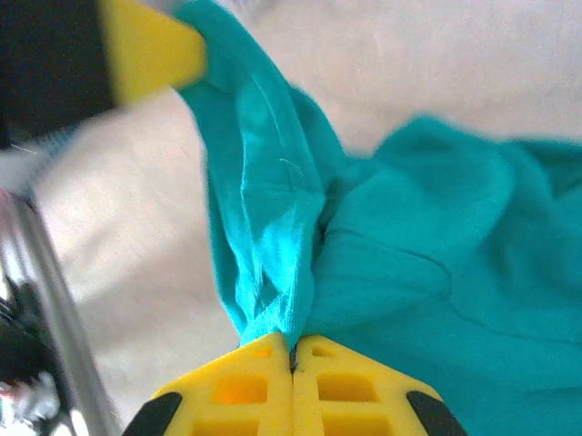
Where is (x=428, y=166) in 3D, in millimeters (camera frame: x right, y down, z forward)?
(90, -33, 225)

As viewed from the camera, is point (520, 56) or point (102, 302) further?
point (102, 302)

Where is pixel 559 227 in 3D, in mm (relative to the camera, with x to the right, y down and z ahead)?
(148, 4, 192)

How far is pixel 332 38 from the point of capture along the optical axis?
37.5 cm

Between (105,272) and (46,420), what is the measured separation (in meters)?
0.152

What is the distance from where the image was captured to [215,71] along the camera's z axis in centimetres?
14.2

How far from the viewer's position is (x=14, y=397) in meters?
0.378

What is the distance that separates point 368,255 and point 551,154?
0.154 meters

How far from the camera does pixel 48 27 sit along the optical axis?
0.337 feet

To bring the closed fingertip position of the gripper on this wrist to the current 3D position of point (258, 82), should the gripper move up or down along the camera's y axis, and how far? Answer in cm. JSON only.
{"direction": "up", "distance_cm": 8.8}

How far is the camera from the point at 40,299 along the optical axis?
1.419ft

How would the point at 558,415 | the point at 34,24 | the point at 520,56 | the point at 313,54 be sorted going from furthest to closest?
the point at 313,54, the point at 520,56, the point at 558,415, the point at 34,24

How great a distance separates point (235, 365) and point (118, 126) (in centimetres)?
51.7

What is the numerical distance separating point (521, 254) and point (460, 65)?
17.5 cm

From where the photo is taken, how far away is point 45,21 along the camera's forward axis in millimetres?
102

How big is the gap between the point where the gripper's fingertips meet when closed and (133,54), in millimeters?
103

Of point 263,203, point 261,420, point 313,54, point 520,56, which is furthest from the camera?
point 313,54

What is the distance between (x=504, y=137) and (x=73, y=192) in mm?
515

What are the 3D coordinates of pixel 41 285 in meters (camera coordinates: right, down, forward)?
(-0.309, 0.084, 0.446)

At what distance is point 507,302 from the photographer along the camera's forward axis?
19.0 centimetres

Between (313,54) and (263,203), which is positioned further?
(313,54)

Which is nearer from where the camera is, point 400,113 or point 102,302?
point 400,113

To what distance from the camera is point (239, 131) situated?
0.495ft

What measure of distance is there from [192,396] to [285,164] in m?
0.098

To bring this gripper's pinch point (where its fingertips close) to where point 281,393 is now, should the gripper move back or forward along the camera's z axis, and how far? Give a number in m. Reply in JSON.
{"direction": "back", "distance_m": 0.030}

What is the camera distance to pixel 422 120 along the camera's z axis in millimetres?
253

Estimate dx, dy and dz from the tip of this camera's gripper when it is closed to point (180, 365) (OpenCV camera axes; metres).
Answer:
(-0.093, 0.091, 0.213)
